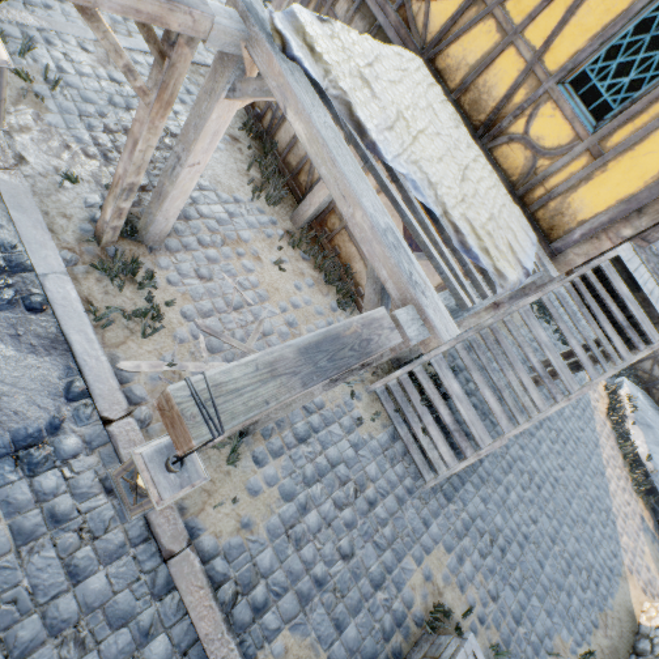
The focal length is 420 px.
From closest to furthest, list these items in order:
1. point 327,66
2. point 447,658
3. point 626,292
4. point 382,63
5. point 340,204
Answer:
point 340,204, point 327,66, point 382,63, point 447,658, point 626,292

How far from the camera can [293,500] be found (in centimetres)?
503

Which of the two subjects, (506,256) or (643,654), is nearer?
(506,256)

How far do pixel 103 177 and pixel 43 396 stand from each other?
3.02 m

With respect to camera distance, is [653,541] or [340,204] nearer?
[340,204]

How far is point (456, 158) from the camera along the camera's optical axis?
4.45m

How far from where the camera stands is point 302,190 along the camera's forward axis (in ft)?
24.7

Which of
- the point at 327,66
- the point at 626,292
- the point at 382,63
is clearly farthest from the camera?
the point at 626,292

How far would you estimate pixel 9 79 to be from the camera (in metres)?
5.20

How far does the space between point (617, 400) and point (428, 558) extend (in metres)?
9.62

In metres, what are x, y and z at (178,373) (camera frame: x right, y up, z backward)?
(-1.77, -0.51, -4.85)

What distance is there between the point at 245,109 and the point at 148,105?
194 inches

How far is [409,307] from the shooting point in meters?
2.92

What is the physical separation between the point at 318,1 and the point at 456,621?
9.17m

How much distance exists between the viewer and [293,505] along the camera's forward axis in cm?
500

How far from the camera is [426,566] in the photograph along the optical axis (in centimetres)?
580

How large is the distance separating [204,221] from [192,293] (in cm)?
130

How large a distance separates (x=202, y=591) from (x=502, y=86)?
643 cm

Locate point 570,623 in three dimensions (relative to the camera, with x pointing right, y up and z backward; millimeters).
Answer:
(4048, -4931, -7107)

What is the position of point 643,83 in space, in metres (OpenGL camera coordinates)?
(3.15, 2.47, -4.24)

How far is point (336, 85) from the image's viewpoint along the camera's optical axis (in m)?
3.49

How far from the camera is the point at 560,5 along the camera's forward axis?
452 cm
